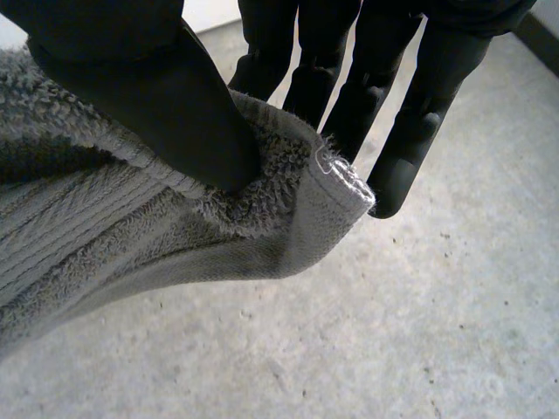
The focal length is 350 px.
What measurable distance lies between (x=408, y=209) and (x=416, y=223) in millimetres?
39

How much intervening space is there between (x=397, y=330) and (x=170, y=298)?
49.0 centimetres

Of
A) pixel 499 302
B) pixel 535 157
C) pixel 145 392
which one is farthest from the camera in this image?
pixel 535 157

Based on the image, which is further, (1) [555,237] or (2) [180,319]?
(1) [555,237]

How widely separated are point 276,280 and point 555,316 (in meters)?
0.66

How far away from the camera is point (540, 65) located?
1.11 meters

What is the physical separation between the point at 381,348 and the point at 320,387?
0.15m

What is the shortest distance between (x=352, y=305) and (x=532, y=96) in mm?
888

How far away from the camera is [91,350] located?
664 mm

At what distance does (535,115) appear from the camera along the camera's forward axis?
1.03 metres

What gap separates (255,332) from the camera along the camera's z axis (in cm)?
71.0

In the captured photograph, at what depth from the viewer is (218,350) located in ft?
2.26

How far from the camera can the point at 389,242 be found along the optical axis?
0.82m

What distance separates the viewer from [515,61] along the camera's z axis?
3.608ft

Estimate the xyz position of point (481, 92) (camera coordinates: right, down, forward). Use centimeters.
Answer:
(62.1, -34.5, 103.3)

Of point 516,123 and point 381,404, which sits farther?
point 516,123

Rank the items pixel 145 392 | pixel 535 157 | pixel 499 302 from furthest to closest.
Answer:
1. pixel 535 157
2. pixel 499 302
3. pixel 145 392

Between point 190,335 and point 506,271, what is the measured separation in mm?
749

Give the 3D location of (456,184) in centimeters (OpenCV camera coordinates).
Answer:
(47.3, -5.8, 90.1)

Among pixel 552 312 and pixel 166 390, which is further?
pixel 552 312

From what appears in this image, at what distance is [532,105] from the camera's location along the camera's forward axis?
1039 millimetres

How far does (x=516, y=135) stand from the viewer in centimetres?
98.9

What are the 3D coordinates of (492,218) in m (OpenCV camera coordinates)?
(0.554, 0.031, 0.877)
